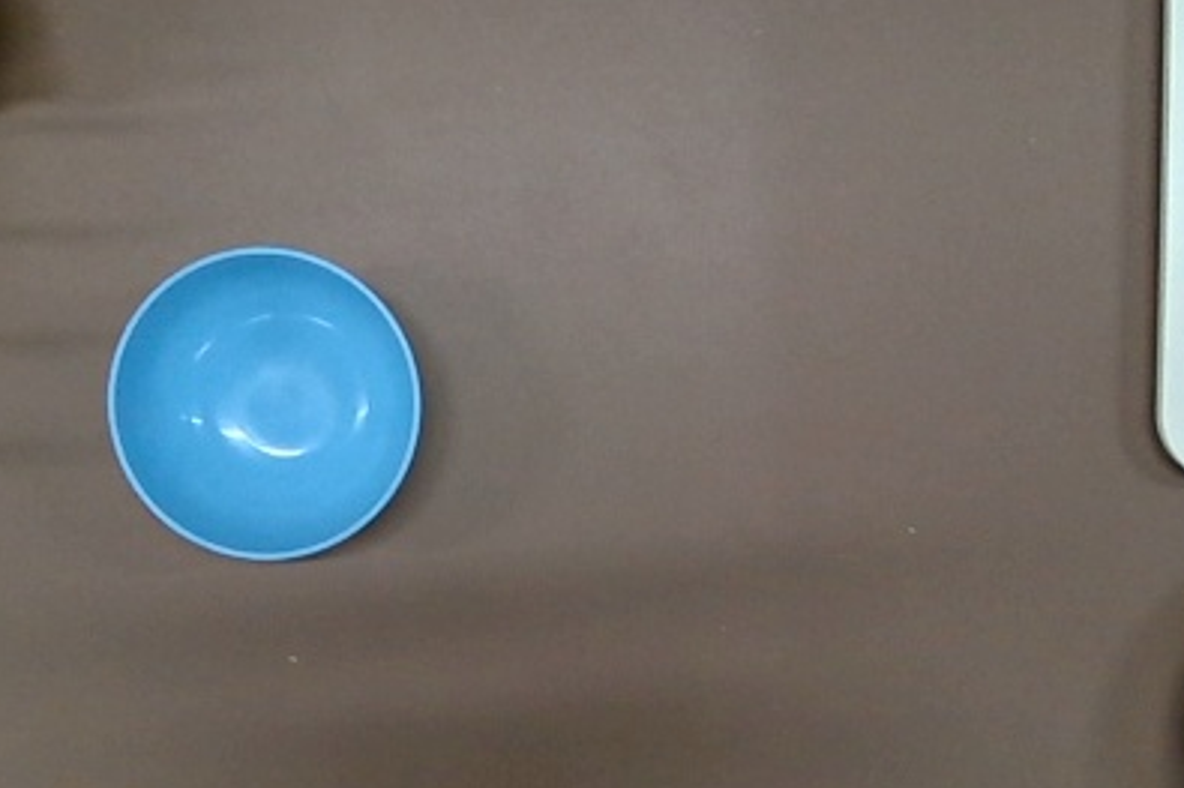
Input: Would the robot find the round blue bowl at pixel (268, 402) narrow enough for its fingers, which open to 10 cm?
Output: No
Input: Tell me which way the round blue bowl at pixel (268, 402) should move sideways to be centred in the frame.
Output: Right
